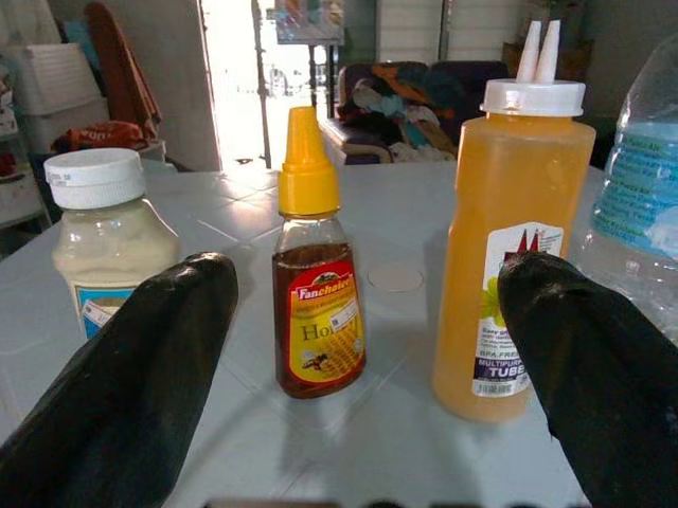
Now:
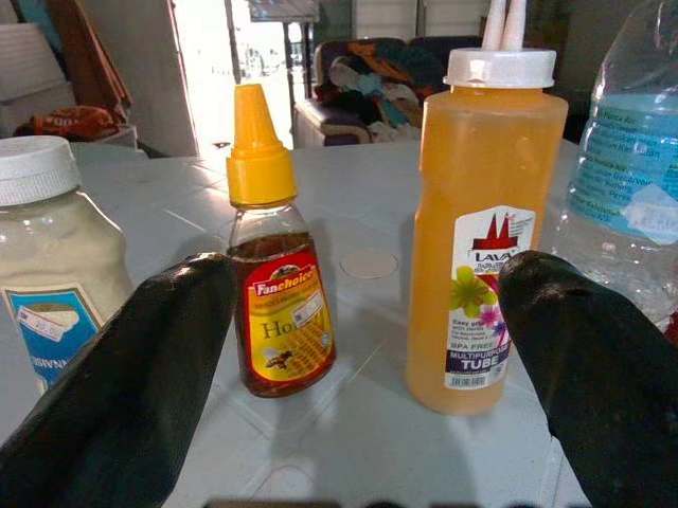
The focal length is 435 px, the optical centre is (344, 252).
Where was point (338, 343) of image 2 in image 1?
[368, 350]
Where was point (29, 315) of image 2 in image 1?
[93, 309]
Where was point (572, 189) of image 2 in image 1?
[597, 211]
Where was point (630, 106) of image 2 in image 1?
[654, 134]
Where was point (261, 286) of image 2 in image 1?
[303, 291]
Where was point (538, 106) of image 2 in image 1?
[568, 133]
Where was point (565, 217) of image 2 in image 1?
[589, 237]
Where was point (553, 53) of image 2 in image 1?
[582, 85]
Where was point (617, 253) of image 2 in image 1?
[640, 271]
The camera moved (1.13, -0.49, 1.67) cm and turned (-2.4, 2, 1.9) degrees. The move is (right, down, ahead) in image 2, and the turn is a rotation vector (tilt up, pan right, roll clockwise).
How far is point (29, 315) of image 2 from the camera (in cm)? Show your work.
In image 1: (93, 309)
Lens distortion: small
Without the rotation = (93, 309) rotated by (2.4, -2, -1.9) degrees = (75, 300)
Shift in x = 75 - 29 = 46 px
Pixels from centre = 75 - 344 = -269 px
Depth = (focal length * move right - pixels from centre * move ahead) / shift = (435 * 1.13 - (-269) * 1.67) / 46 = (491.55 - (-449.23)) / 46 = 940.78 / 46 = 20.5 cm
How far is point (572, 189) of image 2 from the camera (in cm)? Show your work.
In image 1: (597, 211)
Lens distortion: small
Without the rotation = (597, 211) rotated by (2.4, -2, -1.9) degrees = (577, 185)
Shift in x = 577 - 572 = 5 px, too small to triangulate
Depth ~ 22.3 cm
